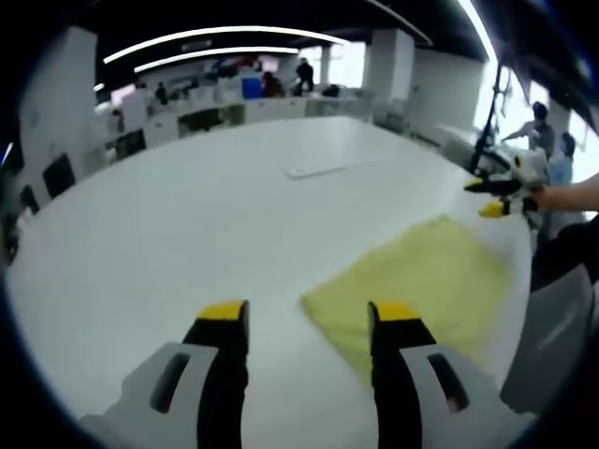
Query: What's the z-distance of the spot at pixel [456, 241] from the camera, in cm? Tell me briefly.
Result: Somewhere near 31 cm.
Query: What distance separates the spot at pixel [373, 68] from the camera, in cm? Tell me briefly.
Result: It's roughly 331 cm from the lens.
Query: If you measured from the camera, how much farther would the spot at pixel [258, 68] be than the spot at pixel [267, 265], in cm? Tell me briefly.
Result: 369 cm behind.
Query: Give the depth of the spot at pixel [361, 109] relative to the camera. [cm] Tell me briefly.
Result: I'd say 217 cm.
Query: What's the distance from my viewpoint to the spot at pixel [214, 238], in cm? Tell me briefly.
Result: Around 29 cm.
